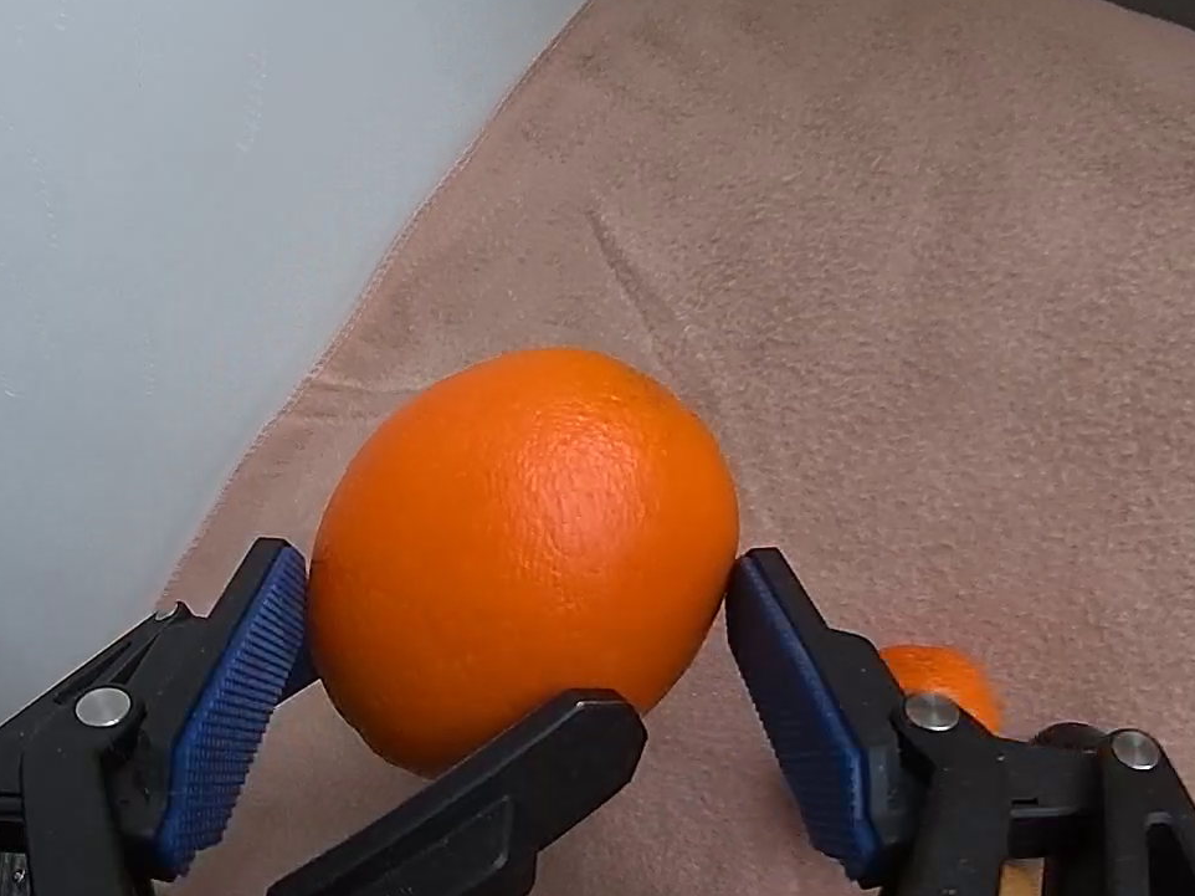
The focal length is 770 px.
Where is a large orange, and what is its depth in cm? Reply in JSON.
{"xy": [533, 531], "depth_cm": 9.5}
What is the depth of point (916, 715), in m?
0.067
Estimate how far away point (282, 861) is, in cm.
18.9
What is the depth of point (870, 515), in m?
0.156
